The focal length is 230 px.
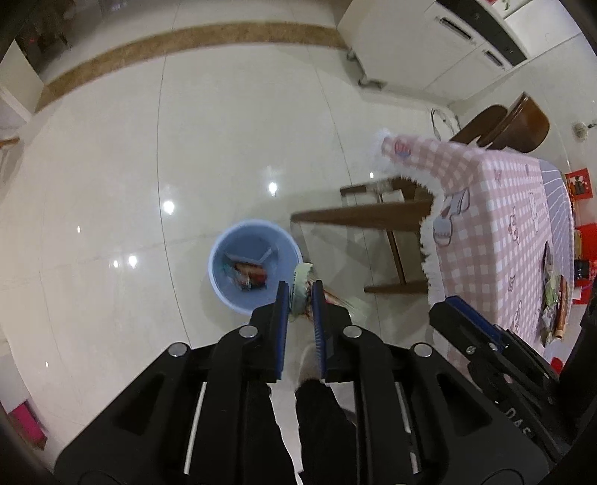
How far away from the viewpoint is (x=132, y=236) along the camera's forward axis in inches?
27.85

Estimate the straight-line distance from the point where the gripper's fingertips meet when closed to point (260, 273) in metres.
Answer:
0.691

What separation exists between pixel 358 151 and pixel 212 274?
83.5 cm

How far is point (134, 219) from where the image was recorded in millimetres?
716

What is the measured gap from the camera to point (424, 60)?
82.0 cm

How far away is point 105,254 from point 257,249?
63.1 cm

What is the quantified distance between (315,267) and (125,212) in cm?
79.3

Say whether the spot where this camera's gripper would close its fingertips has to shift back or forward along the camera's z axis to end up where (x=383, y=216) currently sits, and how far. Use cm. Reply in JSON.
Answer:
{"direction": "forward", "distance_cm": 32.5}

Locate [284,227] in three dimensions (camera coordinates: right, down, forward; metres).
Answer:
(-0.058, -0.011, 0.878)

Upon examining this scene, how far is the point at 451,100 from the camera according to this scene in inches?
48.79

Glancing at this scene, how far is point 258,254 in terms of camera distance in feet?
2.609

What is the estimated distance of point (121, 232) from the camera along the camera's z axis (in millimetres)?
695

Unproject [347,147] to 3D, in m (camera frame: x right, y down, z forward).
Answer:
(0.221, -0.383, 1.002)

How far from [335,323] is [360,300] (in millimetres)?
918

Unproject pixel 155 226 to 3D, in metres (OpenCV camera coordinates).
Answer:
(-0.541, -0.016, 0.740)

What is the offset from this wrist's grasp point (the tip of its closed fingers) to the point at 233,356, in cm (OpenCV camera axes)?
(-2.2, 0.7, -6.5)

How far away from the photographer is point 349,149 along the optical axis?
3.293 feet

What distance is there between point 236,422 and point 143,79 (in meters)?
1.309

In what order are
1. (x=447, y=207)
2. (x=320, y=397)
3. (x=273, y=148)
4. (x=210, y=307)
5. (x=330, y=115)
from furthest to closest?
(x=330, y=115), (x=273, y=148), (x=210, y=307), (x=320, y=397), (x=447, y=207)

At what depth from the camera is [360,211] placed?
0.533m

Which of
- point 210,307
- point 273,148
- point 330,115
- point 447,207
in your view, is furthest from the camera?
point 330,115

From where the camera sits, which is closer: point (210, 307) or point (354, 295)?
point (210, 307)

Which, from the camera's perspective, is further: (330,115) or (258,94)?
(330,115)

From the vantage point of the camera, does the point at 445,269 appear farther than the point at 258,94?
No

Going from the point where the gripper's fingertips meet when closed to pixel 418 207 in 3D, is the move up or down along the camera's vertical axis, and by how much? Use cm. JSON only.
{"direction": "up", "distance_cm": 7.3}

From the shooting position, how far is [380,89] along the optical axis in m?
1.132

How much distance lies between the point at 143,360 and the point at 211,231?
2.029ft
